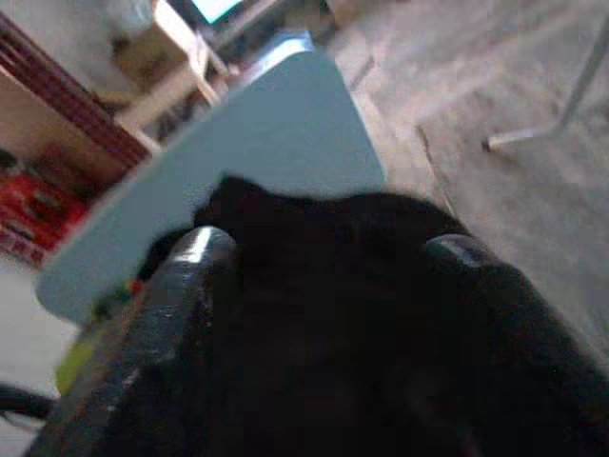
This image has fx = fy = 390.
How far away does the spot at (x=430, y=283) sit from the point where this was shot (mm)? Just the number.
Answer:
97
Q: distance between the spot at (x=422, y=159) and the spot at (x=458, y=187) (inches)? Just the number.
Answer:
5.9
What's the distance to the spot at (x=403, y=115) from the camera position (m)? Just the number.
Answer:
1.181
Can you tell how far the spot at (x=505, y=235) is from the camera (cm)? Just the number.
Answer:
80.3
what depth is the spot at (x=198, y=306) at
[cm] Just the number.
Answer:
6.7
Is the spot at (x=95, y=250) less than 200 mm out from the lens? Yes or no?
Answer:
no
